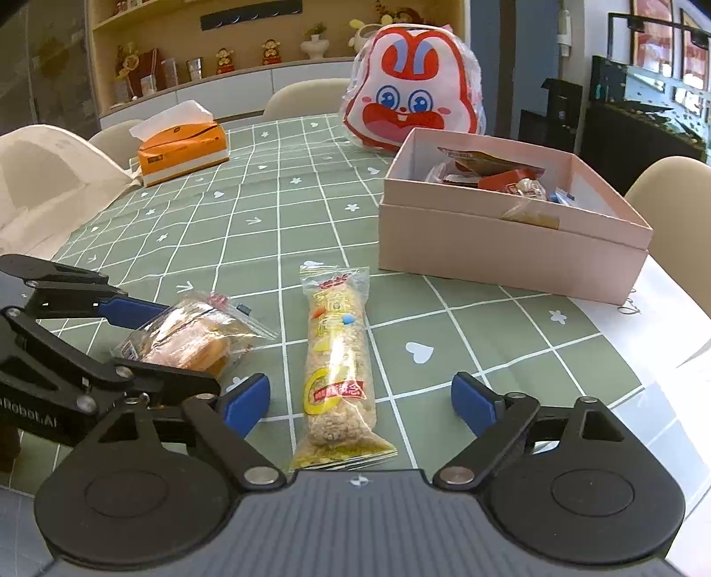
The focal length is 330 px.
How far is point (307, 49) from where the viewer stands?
46.70 inches

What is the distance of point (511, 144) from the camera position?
1.040ft

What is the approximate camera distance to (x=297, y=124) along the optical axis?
0.590 metres

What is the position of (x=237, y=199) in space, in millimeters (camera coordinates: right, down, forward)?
(-144, -120, 360)

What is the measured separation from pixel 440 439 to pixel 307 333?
95 millimetres

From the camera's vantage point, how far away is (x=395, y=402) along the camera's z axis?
155 millimetres

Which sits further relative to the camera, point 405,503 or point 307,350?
point 307,350

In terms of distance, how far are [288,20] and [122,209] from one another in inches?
53.97

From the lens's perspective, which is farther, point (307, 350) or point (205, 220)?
point (205, 220)

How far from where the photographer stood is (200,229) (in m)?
0.306

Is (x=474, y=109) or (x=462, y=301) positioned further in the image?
(x=474, y=109)

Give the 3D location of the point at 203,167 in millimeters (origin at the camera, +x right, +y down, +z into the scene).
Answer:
(-262, -224, 483)

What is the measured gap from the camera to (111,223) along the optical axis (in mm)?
353

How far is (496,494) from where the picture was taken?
0.047 meters

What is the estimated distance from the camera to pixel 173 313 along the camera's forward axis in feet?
0.532

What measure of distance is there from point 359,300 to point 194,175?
0.428 meters

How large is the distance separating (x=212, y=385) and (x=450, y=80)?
1.520ft
